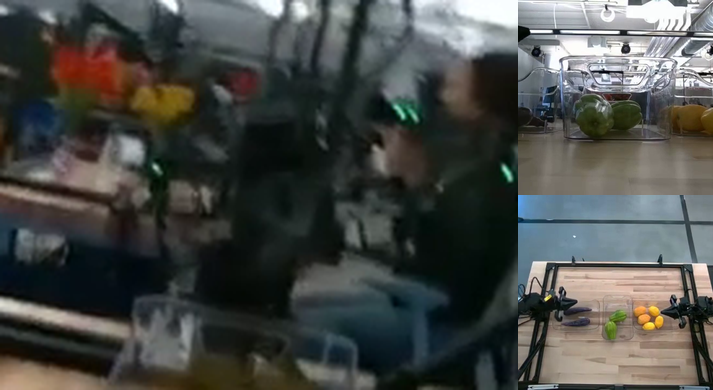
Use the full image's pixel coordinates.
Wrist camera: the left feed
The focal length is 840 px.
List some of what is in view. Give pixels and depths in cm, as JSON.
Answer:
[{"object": "seated person", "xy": [475, 209], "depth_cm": 205.8}]

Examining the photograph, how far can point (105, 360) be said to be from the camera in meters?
0.761

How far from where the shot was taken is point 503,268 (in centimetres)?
207.6

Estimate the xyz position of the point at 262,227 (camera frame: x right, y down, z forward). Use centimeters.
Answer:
(0.1, 2.3, 57.6)

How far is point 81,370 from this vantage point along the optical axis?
75.3 cm

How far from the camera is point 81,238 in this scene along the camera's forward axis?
178.0 cm

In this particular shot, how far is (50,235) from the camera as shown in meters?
1.786

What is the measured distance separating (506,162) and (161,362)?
1469 mm

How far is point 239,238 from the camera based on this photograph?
1.924 ft

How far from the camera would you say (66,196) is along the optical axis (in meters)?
1.839

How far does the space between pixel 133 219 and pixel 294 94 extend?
3.824 feet

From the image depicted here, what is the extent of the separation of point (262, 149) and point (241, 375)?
0.737ft

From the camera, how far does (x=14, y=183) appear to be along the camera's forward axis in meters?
1.897

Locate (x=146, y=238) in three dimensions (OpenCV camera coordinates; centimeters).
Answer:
(-24.1, 9.3, 176.9)
